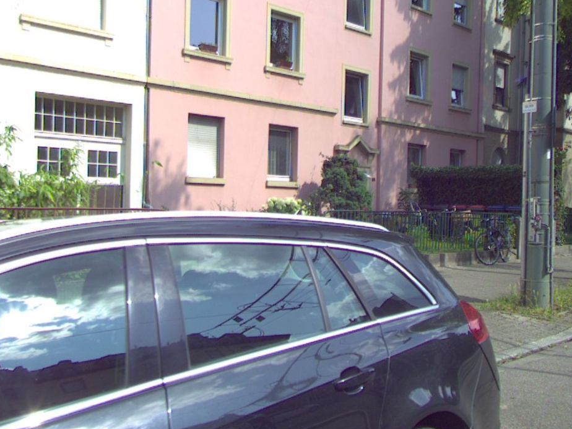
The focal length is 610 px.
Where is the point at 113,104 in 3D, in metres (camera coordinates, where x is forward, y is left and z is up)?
(14.51, 4.17, 2.56)

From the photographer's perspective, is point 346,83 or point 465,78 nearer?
point 346,83

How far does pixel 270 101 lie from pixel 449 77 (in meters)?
9.65

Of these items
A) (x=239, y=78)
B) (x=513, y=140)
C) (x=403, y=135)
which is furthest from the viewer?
(x=513, y=140)

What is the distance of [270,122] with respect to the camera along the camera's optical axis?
1793 centimetres

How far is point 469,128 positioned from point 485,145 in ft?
5.01

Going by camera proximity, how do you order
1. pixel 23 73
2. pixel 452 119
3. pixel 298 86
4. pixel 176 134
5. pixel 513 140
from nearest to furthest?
pixel 23 73
pixel 176 134
pixel 298 86
pixel 452 119
pixel 513 140

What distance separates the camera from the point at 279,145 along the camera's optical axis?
18.9 meters

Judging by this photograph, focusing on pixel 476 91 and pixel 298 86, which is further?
pixel 476 91

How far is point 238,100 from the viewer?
1692cm

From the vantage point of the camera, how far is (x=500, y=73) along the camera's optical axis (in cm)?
2740

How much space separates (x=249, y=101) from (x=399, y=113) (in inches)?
276

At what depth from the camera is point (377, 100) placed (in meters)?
21.3

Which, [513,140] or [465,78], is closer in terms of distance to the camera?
[465,78]

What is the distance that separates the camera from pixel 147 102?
14.9m

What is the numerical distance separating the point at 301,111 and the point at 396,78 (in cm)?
496

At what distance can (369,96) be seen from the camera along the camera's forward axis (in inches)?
830

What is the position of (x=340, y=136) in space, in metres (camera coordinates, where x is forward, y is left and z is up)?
(20.08, -1.74, 2.43)

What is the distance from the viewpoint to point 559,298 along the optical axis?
916 centimetres

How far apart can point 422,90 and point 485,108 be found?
13.4 feet

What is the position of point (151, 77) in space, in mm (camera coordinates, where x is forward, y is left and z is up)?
(14813, 3303, 3236)

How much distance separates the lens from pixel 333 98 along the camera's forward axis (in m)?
19.6

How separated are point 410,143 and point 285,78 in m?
6.77
